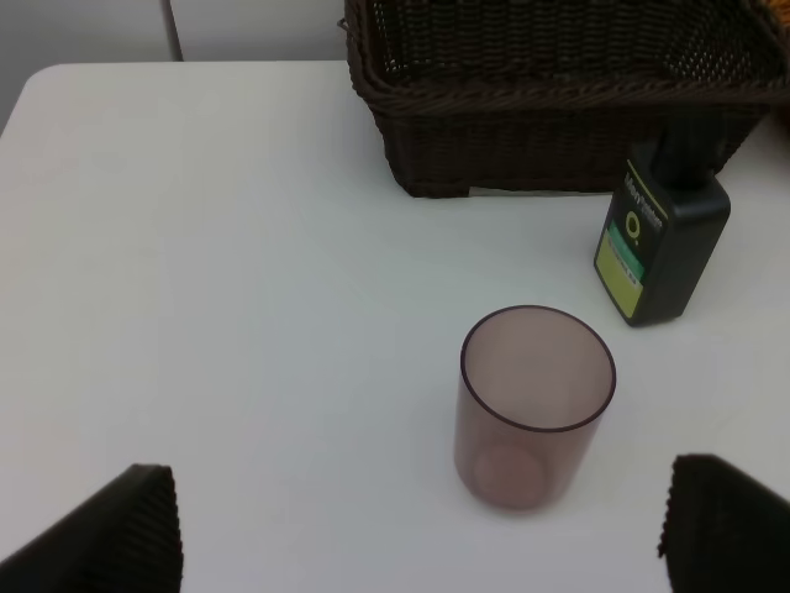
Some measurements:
In the photo, the cup is found to the right of the gripper.
Ignoring sideways offset, the cup is ahead of the fingertips along the tool axis by 234 mm.
The displacement from the fingertips to the dark brown basket at pixel column 516, row 93 in the end-effector frame is 68 mm to the right, 13 mm up and 365 mm forward.
In this image, the dark bottle sits on the gripper's right.
Projected onto the approach axis, the distance from the fingertips to the dark bottle comes to 276 mm.
